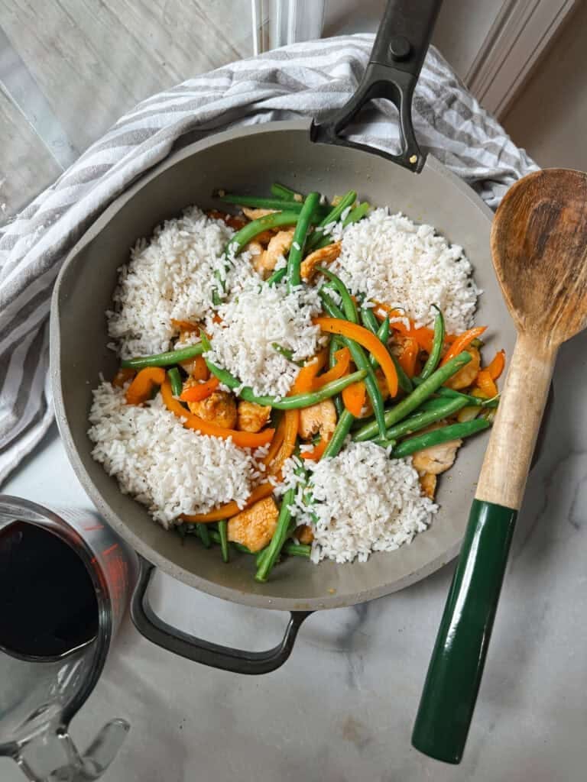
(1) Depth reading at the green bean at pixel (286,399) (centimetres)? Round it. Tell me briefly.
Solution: Somewhere near 51 cm.
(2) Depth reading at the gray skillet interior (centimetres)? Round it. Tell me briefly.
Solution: Somewhere near 51 cm.
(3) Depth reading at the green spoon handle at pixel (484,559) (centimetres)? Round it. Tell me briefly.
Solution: Somewhere near 42 cm.
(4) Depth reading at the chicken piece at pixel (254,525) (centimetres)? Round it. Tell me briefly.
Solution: Somewhere near 50 cm.
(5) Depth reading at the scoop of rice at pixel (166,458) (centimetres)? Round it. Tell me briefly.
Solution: Somewhere near 50 cm.
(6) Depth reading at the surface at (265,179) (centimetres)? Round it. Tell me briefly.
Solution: Somewhere near 54 cm.
